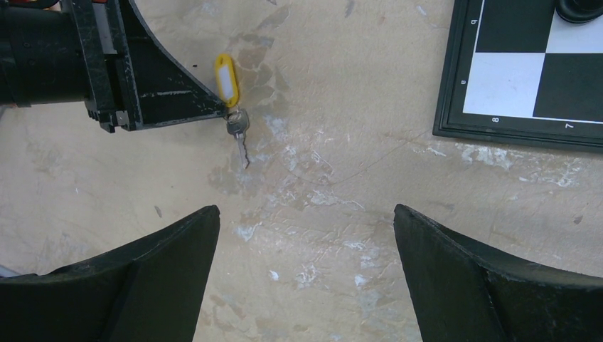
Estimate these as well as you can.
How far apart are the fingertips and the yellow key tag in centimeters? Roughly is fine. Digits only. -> 19
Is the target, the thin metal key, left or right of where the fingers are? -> left
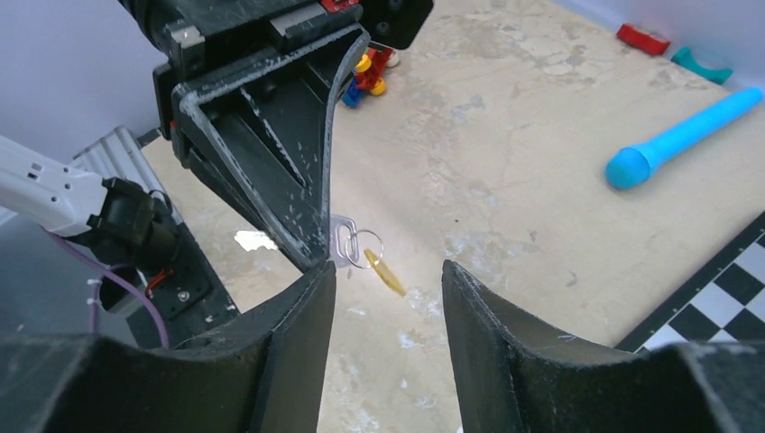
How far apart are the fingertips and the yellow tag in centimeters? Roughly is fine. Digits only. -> 35
